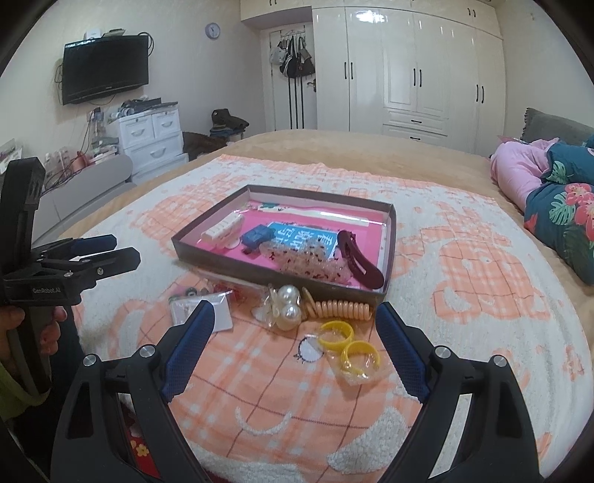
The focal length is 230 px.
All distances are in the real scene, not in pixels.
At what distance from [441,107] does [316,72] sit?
150.3 cm

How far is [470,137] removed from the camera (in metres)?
1.828

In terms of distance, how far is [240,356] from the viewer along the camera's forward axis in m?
0.193

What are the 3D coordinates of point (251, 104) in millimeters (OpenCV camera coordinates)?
(-622, -1977, 2769)

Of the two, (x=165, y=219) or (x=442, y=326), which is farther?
(x=165, y=219)

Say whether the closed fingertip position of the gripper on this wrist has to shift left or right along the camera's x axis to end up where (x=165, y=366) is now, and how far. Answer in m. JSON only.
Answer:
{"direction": "left", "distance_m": 0.047}

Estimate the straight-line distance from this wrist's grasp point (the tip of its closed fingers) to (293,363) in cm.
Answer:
9.2

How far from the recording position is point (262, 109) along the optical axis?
3.049 meters

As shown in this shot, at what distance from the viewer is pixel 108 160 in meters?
0.974

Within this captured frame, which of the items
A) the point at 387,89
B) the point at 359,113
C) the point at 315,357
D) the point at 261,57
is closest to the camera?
the point at 315,357

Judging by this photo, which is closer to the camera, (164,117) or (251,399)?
(251,399)

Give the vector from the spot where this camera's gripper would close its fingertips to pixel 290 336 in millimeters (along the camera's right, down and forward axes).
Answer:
(-5, 55, 86)

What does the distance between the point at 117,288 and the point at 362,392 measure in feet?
1.132

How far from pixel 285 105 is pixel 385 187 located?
315.1 centimetres

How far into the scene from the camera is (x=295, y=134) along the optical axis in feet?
4.627

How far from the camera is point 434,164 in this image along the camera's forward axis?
2.681 feet

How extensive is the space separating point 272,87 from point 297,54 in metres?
0.678

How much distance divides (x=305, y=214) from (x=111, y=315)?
1.205 feet

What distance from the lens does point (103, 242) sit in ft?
0.630

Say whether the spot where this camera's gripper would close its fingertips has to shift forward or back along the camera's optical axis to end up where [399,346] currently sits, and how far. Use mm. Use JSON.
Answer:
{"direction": "back", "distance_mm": 48}

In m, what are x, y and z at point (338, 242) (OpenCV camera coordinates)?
(0.064, -0.003, 0.333)

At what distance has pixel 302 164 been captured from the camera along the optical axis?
719mm

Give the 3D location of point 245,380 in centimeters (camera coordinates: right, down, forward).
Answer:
(-4.3, 11.9, 17.1)

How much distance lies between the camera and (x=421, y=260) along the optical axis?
299 mm

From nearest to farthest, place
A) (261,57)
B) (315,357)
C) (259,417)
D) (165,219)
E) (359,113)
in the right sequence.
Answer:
(259,417), (315,357), (165,219), (359,113), (261,57)

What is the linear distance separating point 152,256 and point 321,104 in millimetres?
2695

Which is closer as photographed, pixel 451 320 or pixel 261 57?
pixel 451 320
